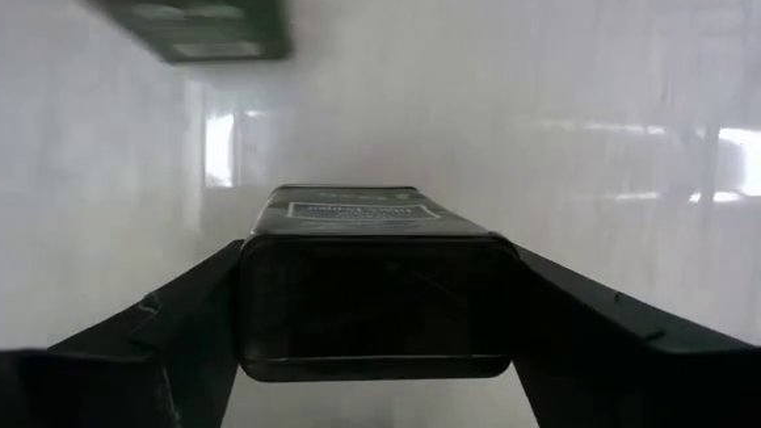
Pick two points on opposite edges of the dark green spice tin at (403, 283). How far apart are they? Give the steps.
Actual size ≈ 5.5 cm
Edges: (239, 283), (507, 283)
Size in pixels = 507 - 239 = 268 px
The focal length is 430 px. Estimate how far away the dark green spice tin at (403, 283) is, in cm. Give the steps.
Depth = focal length × actual size / size in pixels = 430 × 5.5 / 268 = 8.8 cm
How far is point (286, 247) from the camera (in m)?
0.08
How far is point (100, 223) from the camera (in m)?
0.18
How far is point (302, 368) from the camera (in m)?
0.09
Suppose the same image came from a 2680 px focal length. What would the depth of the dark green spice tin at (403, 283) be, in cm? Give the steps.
Depth = focal length × actual size / size in pixels = 2680 × 5.5 / 268 = 55.0 cm
